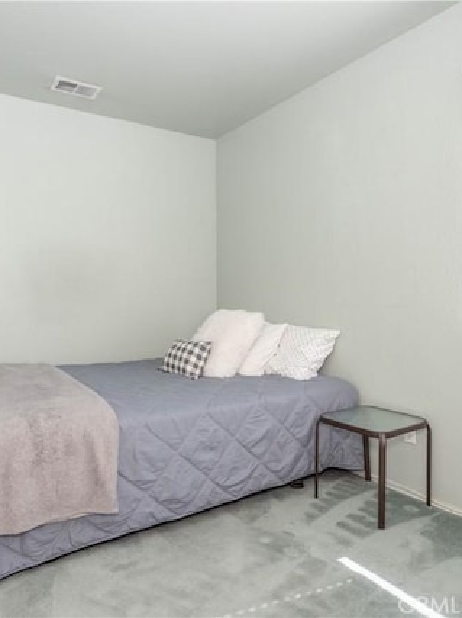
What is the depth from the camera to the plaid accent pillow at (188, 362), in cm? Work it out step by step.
Edge pixels: (166, 351), (207, 362)
True size across the view ≈ 28.3 cm
Size in the image = √((207 - 166)² + (362 - 351)²) = 42 px
Focal length ≈ 460 px
Depth = focal length × true size / size in the image = 460 × 28.3 / 42 = 310.0 cm
